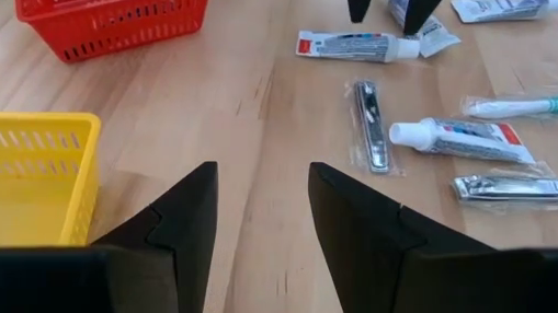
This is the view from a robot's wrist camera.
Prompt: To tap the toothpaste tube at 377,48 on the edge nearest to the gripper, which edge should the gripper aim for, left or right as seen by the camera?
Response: left

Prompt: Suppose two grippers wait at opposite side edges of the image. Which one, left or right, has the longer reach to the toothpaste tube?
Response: left

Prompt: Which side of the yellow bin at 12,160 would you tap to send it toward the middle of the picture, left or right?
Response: left

